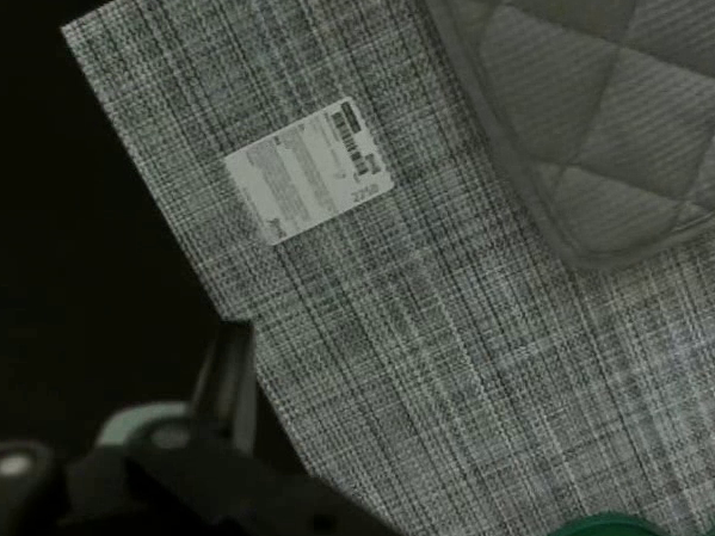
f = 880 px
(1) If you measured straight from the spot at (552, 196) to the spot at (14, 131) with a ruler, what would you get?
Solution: Around 23.4 cm
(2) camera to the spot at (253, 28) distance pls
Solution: Around 36.1 cm
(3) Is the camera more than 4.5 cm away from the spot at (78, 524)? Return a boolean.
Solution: True
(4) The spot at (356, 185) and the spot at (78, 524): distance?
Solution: Around 28.7 cm
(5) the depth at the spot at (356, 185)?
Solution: Around 38.5 cm
